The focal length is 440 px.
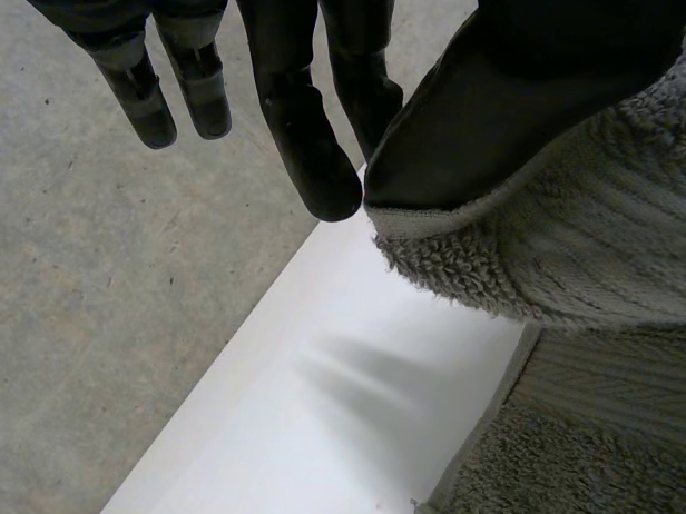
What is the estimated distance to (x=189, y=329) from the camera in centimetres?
52.2

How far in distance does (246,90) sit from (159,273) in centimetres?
25.1

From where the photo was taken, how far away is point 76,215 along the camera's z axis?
0.47 m

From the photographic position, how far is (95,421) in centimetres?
47.9

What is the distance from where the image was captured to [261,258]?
56.1 cm

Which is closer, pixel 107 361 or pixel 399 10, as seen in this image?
pixel 107 361

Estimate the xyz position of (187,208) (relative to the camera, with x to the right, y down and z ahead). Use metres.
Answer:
(-0.186, -0.058, 0.521)

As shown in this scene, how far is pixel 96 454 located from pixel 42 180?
0.30 meters

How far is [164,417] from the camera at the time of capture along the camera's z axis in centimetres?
50.8

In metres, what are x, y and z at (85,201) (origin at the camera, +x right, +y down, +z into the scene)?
(-0.282, -0.060, 0.475)

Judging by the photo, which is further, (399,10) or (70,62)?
(399,10)

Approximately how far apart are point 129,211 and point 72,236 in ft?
0.21

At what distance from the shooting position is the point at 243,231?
551mm

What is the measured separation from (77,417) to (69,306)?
0.12 meters

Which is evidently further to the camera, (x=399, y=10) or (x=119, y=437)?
(x=399, y=10)

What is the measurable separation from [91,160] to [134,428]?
0.31 m

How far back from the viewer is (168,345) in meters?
0.51

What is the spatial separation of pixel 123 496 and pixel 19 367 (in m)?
0.17

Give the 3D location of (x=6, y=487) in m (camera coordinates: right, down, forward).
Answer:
(-0.348, 0.239, 0.445)

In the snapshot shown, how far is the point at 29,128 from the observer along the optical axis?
453 mm

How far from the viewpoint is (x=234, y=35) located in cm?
54.6
